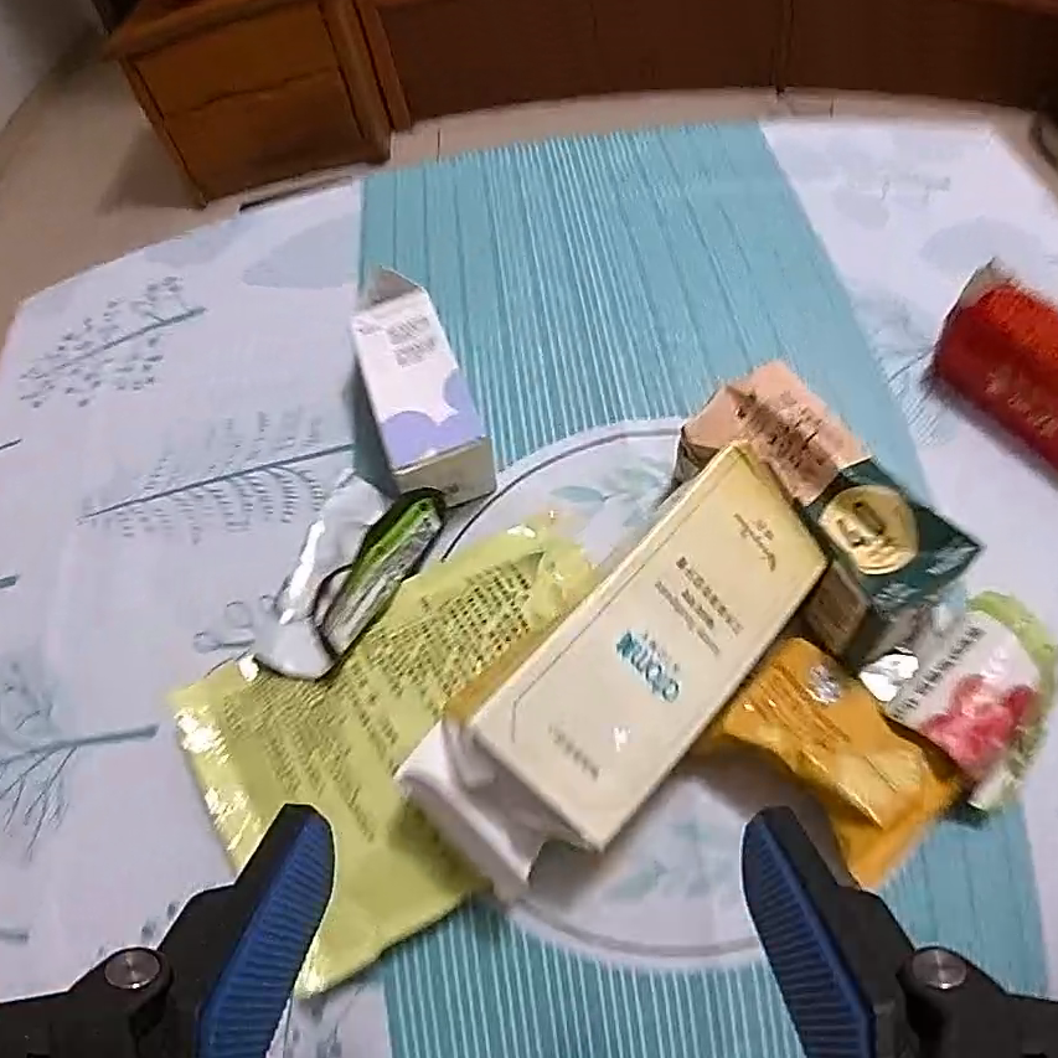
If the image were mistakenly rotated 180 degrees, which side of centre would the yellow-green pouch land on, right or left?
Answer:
Right
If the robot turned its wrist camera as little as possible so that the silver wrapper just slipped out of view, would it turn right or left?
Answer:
Right
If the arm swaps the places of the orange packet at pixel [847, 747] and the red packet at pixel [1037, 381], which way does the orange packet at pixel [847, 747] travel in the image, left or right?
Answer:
Right
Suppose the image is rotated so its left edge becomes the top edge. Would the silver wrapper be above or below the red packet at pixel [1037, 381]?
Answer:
Above
